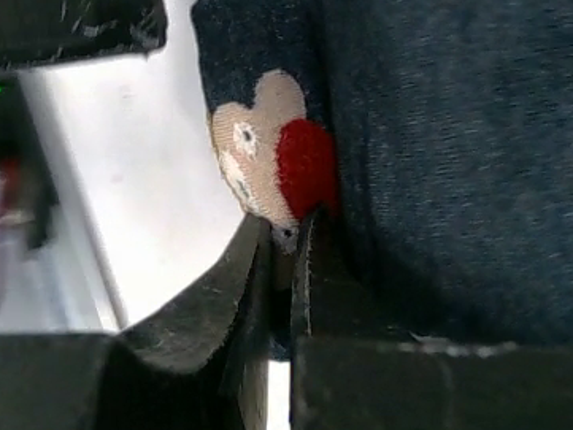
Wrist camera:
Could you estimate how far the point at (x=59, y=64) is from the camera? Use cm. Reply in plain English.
In camera coordinates, the point at (x=59, y=64) has a depth of 11.5 cm.
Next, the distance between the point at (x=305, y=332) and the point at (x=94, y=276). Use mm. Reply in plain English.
The distance from the point at (x=305, y=332) to the point at (x=94, y=276) is 267 mm.
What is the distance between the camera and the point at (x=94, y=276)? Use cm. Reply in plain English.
The estimated depth of the point at (x=94, y=276) from the camera is 32.7 cm.
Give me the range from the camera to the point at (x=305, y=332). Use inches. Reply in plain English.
Measured from the camera, the point at (x=305, y=332) is 3.1 in away.
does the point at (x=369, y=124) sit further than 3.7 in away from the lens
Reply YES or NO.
YES
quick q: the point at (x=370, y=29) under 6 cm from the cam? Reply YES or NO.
NO
